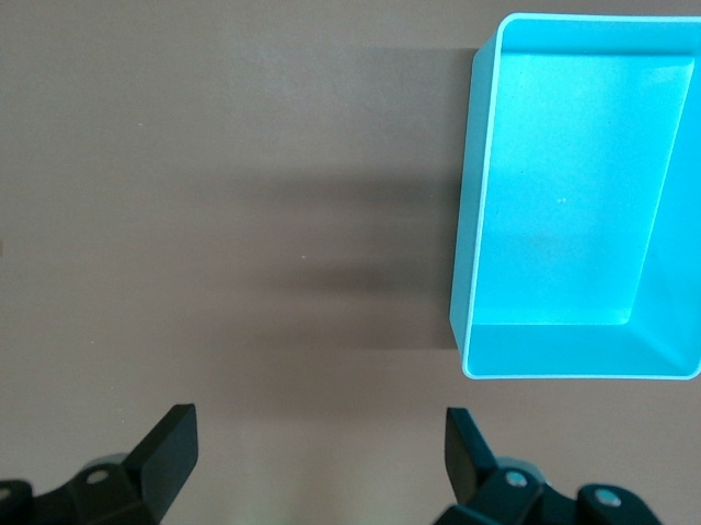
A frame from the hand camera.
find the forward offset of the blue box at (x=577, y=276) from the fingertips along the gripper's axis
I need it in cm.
Around 33.2 centimetres to go.

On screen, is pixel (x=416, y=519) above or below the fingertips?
Pixel (x=416, y=519) appears below the fingertips in the image.

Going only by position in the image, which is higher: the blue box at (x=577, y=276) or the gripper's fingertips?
In the image, the blue box at (x=577, y=276) appears higher than the gripper's fingertips.

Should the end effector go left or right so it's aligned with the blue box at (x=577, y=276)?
Right, judging by the image.

